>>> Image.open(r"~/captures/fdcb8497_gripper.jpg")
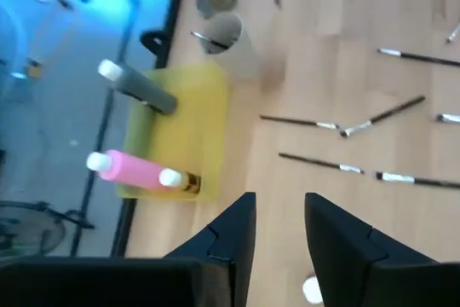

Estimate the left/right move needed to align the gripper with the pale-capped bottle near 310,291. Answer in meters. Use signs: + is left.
-0.055
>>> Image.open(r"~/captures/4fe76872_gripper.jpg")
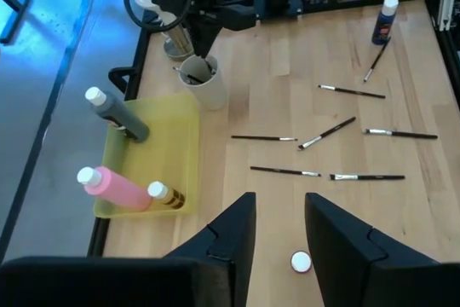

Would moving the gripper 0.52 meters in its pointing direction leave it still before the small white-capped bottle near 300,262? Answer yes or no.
No
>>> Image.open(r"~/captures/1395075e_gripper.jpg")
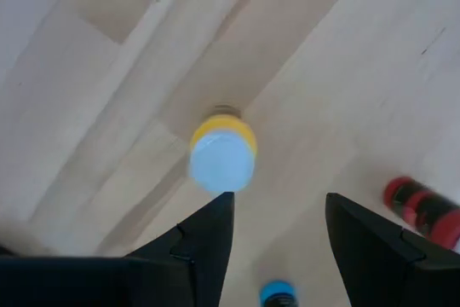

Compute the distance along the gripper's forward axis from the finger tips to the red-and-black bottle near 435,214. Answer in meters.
0.063
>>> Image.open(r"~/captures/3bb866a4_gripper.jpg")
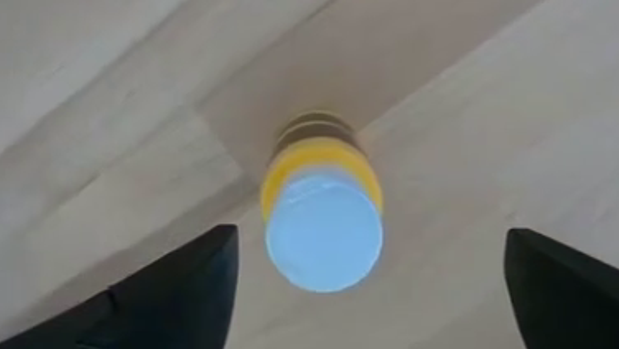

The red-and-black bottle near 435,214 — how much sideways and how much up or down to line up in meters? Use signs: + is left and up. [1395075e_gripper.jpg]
[-0.112, -0.044]
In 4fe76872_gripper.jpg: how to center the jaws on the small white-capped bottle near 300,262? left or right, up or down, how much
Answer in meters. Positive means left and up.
[-0.055, -0.218]
